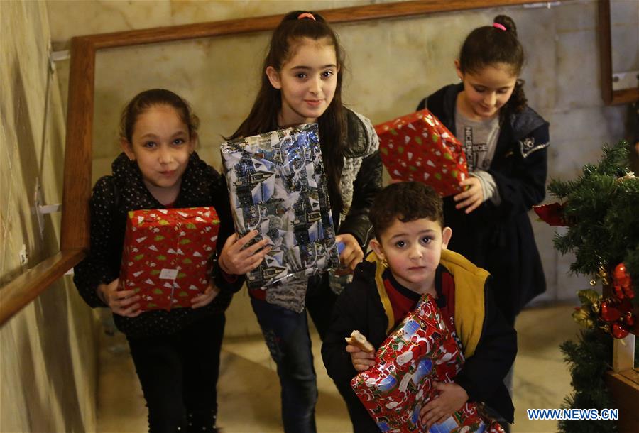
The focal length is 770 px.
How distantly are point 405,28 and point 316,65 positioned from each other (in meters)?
1.23

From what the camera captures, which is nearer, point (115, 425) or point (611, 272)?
point (611, 272)

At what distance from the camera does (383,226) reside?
2080mm

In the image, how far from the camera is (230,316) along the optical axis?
3.74 meters

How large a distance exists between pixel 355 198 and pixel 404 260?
0.57m

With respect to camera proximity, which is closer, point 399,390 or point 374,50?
point 399,390

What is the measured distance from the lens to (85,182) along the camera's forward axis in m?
2.42

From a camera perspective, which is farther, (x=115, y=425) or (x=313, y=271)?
(x=115, y=425)

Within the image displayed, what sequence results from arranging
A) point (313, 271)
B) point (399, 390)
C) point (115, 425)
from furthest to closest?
point (115, 425) > point (313, 271) > point (399, 390)

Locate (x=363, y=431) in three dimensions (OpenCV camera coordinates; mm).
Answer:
(121, 586, 2094)

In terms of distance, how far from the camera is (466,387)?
6.68 ft

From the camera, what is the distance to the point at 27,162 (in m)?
2.46

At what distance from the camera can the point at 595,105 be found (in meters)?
3.62

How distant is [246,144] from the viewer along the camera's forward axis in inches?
83.0

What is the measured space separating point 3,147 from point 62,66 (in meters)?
1.39

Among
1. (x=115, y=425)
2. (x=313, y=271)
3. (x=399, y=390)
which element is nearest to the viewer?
(x=399, y=390)

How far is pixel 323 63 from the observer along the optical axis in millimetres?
2293

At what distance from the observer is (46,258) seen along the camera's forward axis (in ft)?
8.63

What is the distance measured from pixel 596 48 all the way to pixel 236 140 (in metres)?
2.14

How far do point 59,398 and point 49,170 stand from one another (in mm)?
909

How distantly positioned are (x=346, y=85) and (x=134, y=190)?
1357 millimetres

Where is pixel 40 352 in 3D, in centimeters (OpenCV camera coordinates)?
(-83, 41, 229)

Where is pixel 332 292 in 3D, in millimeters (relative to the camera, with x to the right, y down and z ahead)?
(43, 247, 2504)
